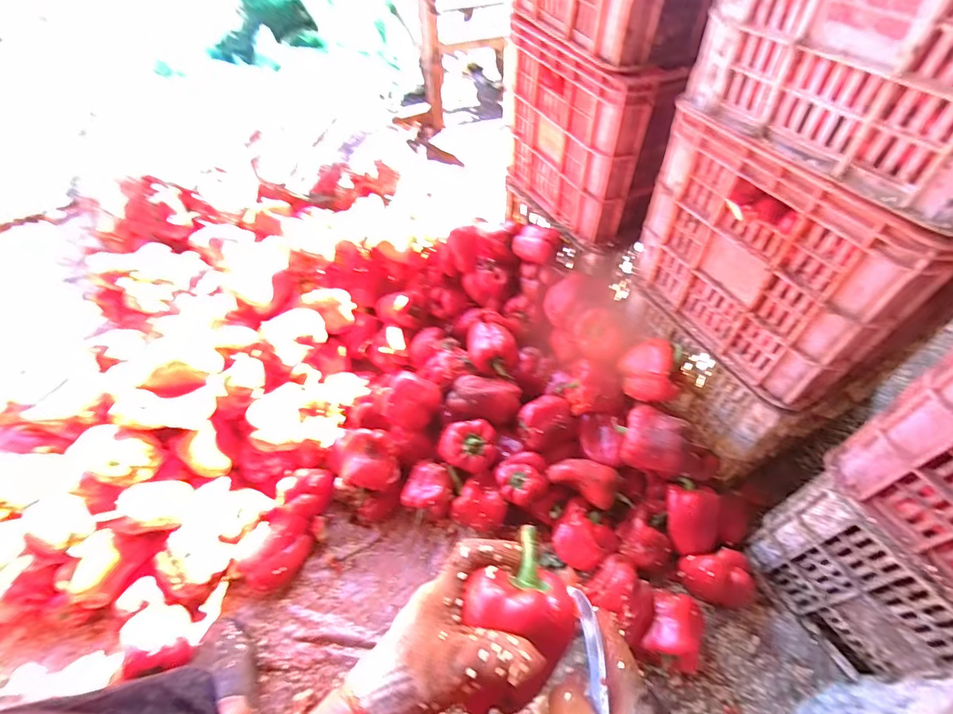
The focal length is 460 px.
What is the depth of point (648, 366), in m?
0.734
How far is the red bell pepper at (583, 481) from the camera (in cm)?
78.0
